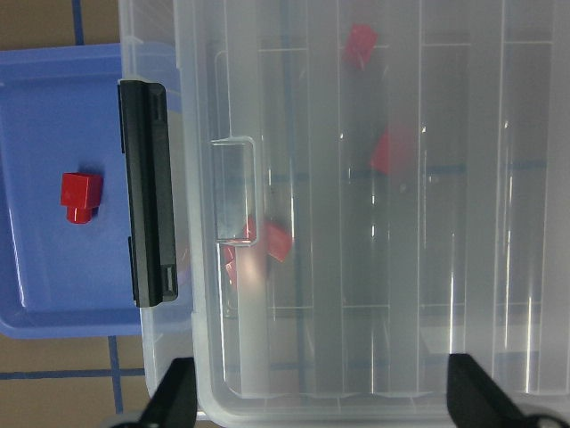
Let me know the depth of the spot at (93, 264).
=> The spot at (93, 264) sits about 500 millimetres away.
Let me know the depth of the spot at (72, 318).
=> The spot at (72, 318) sits about 499 millimetres away.
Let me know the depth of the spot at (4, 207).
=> The spot at (4, 207) sits about 489 millimetres away.
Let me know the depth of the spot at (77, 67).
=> The spot at (77, 67) sits about 457 millimetres away.
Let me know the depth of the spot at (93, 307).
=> The spot at (93, 307) sits about 506 millimetres away.
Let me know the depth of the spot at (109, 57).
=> The spot at (109, 57) sits about 446 millimetres away.
